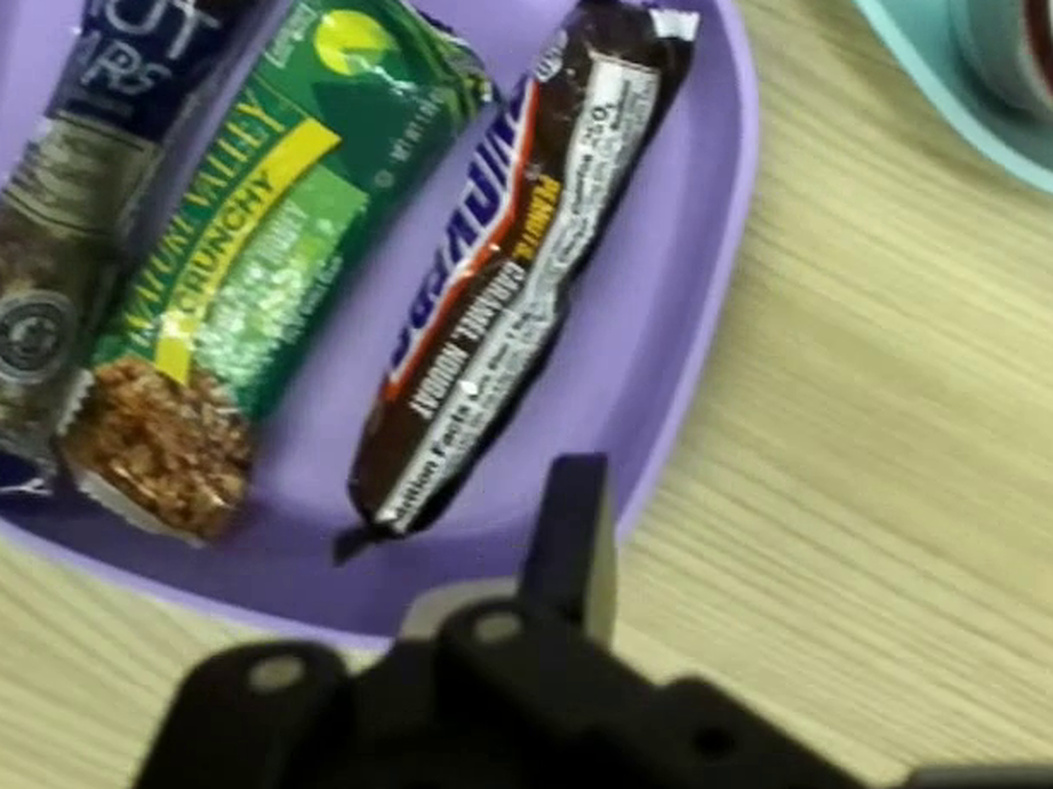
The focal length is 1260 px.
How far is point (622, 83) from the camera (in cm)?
25.5
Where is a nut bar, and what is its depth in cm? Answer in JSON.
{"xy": [69, 163], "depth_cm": 25.8}
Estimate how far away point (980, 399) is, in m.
0.293
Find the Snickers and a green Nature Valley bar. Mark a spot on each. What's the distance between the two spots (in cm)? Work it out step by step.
Snickers: at (517, 269), depth ≈ 26.2 cm
Green Nature Valley bar: at (269, 242), depth ≈ 26.2 cm
Gap in the image plane ≈ 5.2 cm
Depth gap = 26.2 − 26.2 = 0.0 cm
Total distance = √(gap in the image plane² + depth gap²) = √(5.2² + 0.0²) = 5.2 cm
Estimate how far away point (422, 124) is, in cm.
26.0
